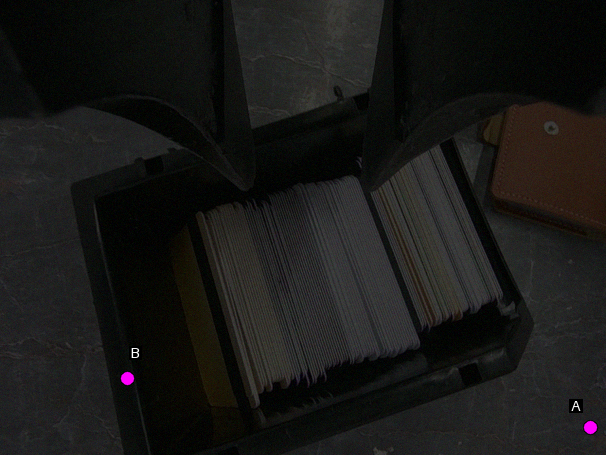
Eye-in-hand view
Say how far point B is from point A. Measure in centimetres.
23.6 cm

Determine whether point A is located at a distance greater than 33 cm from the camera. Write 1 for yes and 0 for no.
0

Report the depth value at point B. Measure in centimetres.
13.1 cm

